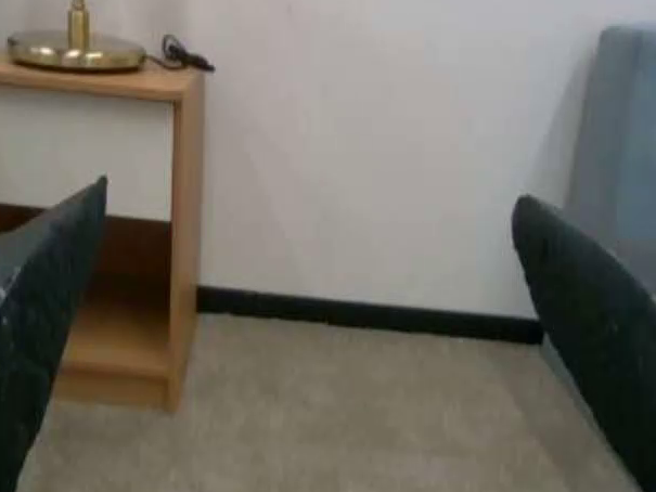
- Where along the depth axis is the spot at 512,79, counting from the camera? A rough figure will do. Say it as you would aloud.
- forty-six inches
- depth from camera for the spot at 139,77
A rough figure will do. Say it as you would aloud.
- thirty-three inches
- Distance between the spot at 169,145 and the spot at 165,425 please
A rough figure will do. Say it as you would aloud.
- fourteen inches
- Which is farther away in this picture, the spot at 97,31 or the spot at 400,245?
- the spot at 400,245
